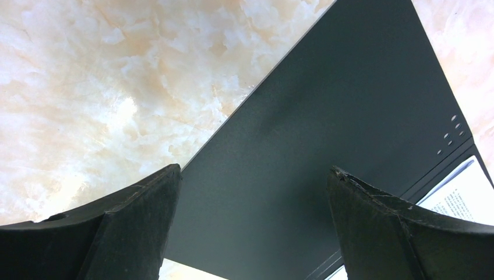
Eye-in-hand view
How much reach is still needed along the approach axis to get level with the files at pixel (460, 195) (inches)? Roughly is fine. Something like 3 in.
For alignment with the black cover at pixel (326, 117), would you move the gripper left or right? Going by the photo, right.
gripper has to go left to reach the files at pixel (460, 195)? no
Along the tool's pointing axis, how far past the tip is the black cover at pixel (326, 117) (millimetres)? Still 77 mm.
